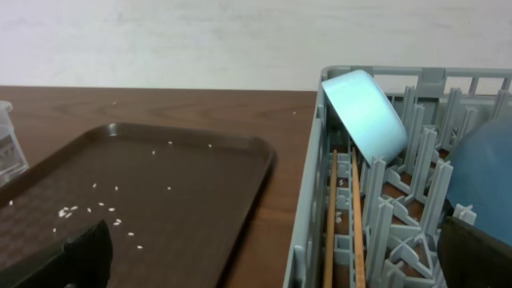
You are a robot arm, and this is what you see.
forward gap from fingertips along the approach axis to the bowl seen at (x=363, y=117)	21.7 cm
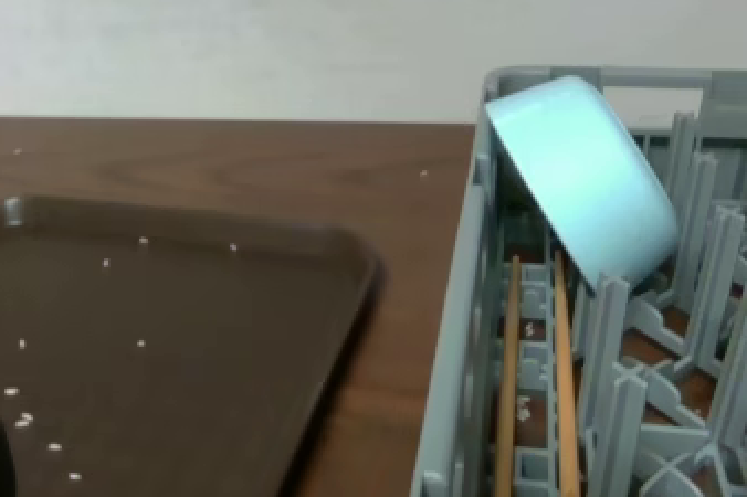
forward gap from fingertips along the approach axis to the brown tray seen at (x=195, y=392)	20.8 cm
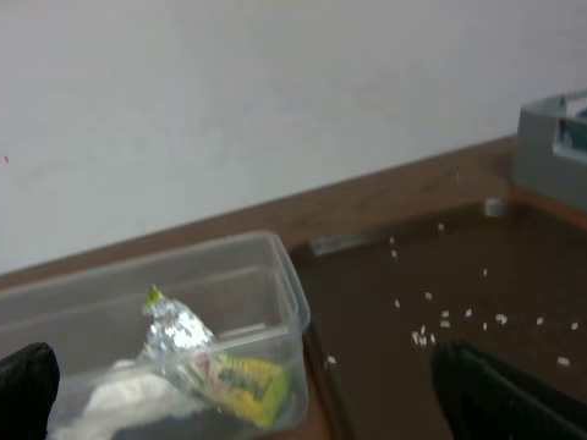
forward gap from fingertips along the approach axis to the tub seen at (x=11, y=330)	20.9 cm
